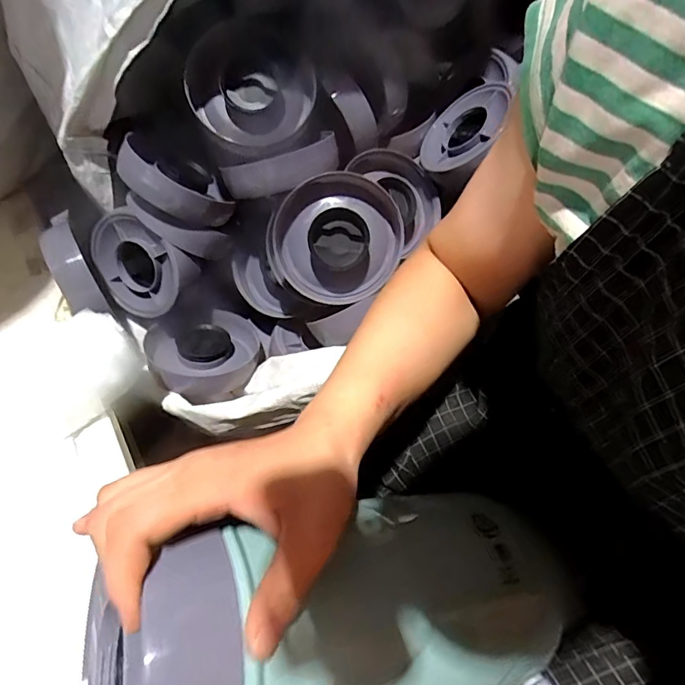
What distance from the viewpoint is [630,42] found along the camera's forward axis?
0.20 metres

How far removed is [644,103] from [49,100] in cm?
69.5

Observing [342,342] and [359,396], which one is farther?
[342,342]

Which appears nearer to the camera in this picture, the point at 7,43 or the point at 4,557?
the point at 4,557

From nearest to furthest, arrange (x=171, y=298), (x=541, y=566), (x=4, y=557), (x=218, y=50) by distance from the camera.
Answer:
1. (x=541, y=566)
2. (x=4, y=557)
3. (x=218, y=50)
4. (x=171, y=298)

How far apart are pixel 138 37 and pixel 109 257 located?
0.29 meters

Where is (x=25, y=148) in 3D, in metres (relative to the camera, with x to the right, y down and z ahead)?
(-0.528, -0.323, 0.788)

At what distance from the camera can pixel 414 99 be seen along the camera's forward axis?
2.615 feet

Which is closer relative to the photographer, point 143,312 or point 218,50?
point 218,50

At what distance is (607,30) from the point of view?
0.21 m

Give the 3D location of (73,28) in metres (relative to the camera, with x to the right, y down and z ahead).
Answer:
(-0.330, -0.385, 0.578)

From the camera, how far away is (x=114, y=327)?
0.55 meters

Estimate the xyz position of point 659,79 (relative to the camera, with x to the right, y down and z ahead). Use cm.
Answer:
(13.6, -11.3, 20.2)

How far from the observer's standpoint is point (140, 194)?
0.59 metres

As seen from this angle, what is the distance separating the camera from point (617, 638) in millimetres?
408

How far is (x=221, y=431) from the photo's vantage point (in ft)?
2.05

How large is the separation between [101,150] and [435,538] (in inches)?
25.35

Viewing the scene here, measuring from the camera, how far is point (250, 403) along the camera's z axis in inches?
23.68

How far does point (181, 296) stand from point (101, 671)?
0.49m

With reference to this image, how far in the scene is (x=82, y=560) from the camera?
50.8cm

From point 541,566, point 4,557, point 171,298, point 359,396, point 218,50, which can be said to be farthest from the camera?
point 171,298

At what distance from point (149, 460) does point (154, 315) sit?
0.683ft

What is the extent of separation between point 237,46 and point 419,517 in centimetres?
58.0
